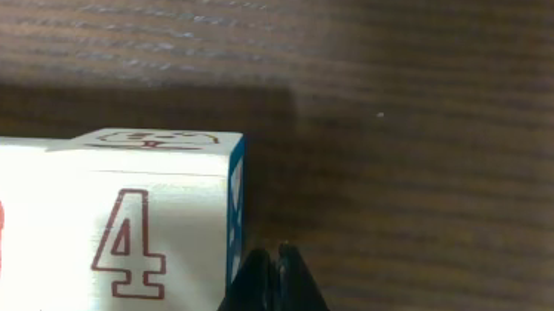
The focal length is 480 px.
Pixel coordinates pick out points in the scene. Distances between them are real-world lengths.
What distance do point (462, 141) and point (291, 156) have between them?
0.123ft

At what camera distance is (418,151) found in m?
0.106

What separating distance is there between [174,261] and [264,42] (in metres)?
0.051

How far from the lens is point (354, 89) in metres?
0.106

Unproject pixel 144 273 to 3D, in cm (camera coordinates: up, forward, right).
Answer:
(-1.9, 8.1, -2.2)

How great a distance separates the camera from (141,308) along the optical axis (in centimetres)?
8.3

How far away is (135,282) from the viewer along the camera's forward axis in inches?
3.21

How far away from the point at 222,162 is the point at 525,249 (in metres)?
0.071

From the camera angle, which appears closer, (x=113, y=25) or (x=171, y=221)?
(x=171, y=221)

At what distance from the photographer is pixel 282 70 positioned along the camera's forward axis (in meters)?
0.106

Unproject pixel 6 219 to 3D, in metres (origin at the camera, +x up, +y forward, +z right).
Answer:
(-0.011, 0.080, -0.045)

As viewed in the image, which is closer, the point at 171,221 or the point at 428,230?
the point at 171,221

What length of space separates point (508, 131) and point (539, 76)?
1.4cm

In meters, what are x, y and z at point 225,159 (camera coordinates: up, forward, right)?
(-0.001, 0.079, -0.008)

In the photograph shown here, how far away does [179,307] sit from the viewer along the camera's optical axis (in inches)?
3.26

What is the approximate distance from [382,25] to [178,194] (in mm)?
59

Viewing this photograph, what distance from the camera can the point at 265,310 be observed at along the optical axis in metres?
0.078

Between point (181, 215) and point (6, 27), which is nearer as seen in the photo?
point (181, 215)

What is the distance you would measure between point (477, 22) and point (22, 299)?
0.105 metres

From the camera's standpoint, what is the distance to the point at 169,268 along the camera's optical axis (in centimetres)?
8.1

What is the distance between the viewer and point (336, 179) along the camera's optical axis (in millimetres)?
107
